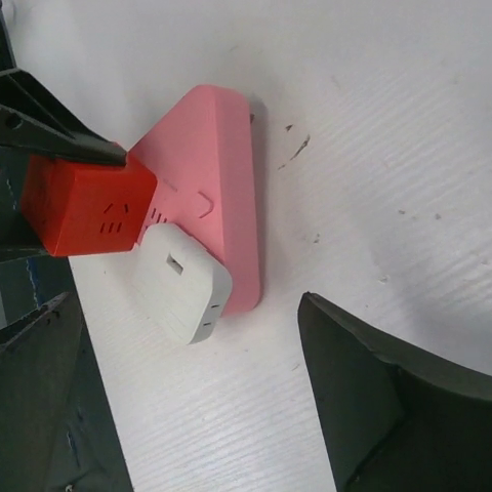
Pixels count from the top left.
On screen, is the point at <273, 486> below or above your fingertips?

below

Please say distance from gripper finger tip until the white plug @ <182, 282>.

0.100 meters

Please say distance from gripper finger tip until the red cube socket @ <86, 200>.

0.131 meters

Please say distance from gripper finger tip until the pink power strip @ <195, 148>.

0.128 meters

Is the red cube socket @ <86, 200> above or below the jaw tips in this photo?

above

